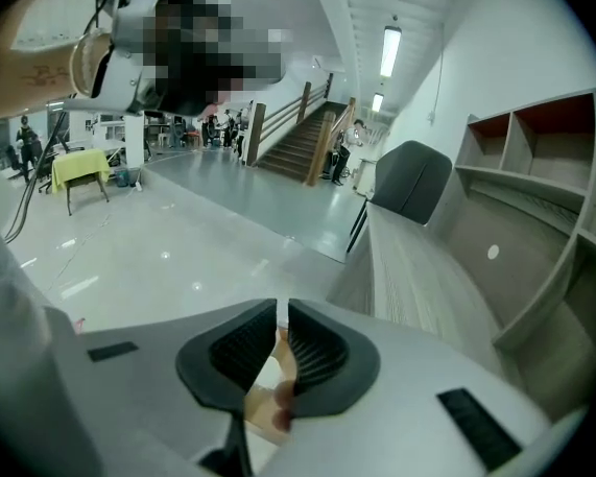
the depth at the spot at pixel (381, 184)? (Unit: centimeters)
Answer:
80.1 cm, roughly.
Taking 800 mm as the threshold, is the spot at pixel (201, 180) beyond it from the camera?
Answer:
yep
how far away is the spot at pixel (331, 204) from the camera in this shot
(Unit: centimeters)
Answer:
The camera is 212.6 cm from the spot at pixel (331, 204).
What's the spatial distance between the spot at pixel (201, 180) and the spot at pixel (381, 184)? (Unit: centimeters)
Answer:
~191.2 cm
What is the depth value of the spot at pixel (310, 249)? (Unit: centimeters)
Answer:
Its depth is about 107.0 cm.
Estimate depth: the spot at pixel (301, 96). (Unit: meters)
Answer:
The depth is 3.235 m.
